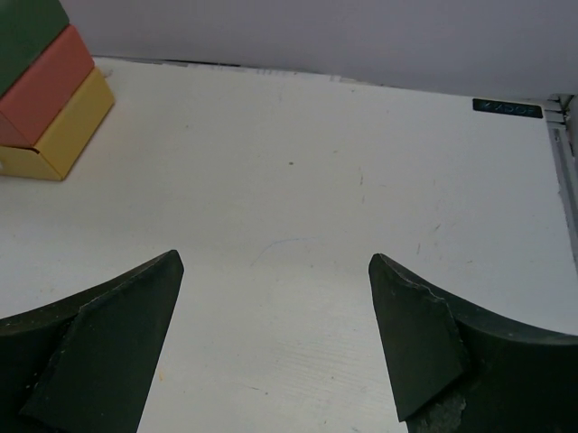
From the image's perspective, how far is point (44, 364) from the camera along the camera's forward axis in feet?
0.220

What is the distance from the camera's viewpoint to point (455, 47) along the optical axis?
1.941ft

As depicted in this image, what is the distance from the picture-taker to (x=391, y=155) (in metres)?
0.550

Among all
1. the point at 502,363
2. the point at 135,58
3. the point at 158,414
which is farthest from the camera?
the point at 135,58

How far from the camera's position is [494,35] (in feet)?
1.846

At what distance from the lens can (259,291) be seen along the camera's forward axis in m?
0.442

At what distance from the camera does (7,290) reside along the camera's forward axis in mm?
466

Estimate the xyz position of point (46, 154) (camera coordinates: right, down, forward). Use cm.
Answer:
(-36.5, -10.1, 52.6)

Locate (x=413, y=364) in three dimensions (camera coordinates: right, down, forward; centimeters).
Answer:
(3.5, 4.1, 10.0)

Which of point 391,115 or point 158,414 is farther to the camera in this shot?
point 391,115

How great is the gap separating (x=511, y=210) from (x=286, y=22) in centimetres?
48.6

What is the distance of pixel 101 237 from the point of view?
0.502 meters

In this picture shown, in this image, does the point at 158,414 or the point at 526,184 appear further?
the point at 526,184

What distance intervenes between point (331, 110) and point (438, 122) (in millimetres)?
179

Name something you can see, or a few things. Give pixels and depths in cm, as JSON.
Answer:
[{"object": "small dark label", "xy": [506, 106], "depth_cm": 59.6}]

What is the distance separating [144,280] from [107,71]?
0.777 meters

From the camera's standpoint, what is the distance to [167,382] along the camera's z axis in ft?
1.280

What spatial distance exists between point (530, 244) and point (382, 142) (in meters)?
0.253
